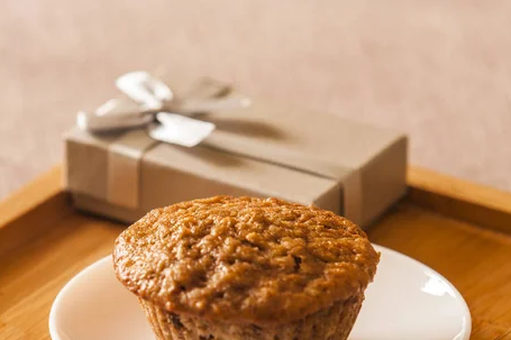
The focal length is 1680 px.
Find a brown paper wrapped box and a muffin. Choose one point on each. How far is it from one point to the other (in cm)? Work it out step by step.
Brown paper wrapped box: at (243, 163), depth ≈ 60.6 cm
Muffin: at (246, 286), depth ≈ 48.4 cm
Gap in the image plane ≈ 4.0 cm
Depth gap = 60.6 - 48.4 = 12.2 cm
Distance = √(gap in the image plane² + depth gap²) = √(4.0² + 12.2²) = 12.8 cm
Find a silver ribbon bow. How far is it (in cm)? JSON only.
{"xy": [160, 110], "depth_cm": 63.8}
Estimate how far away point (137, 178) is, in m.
0.616
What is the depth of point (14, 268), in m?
0.593
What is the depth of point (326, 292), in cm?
48.4
